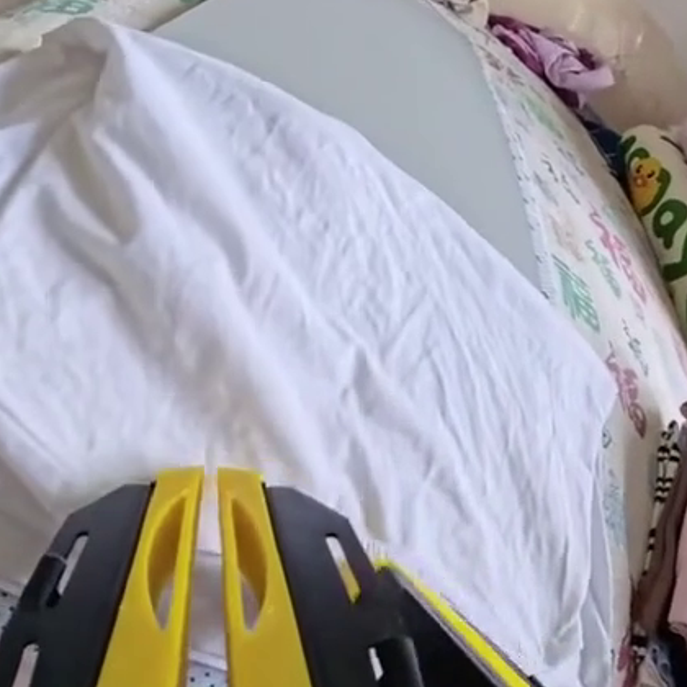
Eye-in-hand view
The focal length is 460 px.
Question: What depth does the camera see pixel [110, 193] at?
Options: 20.6 cm | 45.7 cm | 30.7 cm
Answer: 20.6 cm

Question: Give the depth of pixel [152, 138] relative to the camera.
Options: 49.2 cm | 22.9 cm | 5.0 cm | 10.6 cm
Answer: 22.9 cm

Question: Find the distance between pixel [59, 149] and the camera.
Options: 12.1 cm | 37.6 cm | 21.3 cm | 66.3 cm
Answer: 21.3 cm

Question: Depth to pixel [552, 606], please.
Options: 19.2 cm | 31.4 cm
Answer: 31.4 cm

Question: How much distance separates the camera from pixel [498, 624]?
Options: 12.3 cm | 26.2 cm
Answer: 26.2 cm

Question: Estimate depth: pixel [612, 413].
Options: 122.5 cm | 56.5 cm | 38.3 cm | 83.2 cm
Answer: 56.5 cm

Question: Estimate depth: pixel [592, 682].
Options: 58.5 cm | 32.6 cm
Answer: 32.6 cm

